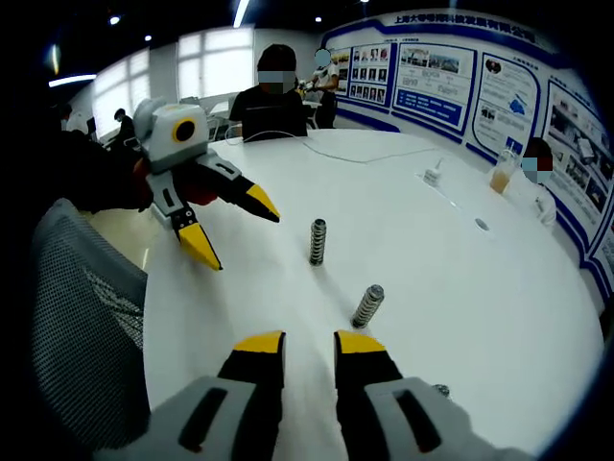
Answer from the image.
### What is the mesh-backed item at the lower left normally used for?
Sitting on

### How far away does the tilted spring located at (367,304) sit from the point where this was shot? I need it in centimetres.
15.1

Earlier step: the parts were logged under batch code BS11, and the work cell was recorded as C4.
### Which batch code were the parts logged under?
The parts were logged under batch code BS11.

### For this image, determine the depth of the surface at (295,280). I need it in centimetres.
21.5

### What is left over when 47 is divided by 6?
The remainder is 5.

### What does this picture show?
Two yellow-tipped grippers reach over a white table with small coiled metal parts on it, with people and wall displays in the background.

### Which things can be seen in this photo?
Coiled metal parts, yellow-tipped grippers, white table, chair, people, wall posters

